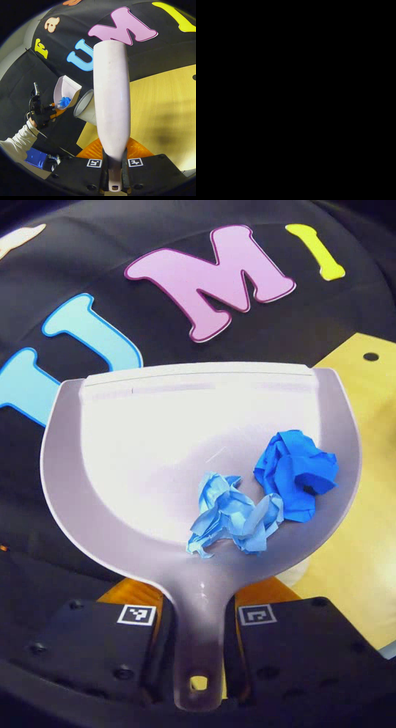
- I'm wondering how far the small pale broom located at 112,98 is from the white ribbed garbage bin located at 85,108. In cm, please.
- approx 41.9 centimeters
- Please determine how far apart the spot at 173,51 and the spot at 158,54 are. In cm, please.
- 11.3 centimeters or so.
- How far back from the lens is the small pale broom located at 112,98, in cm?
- The depth is 8.4 centimeters.
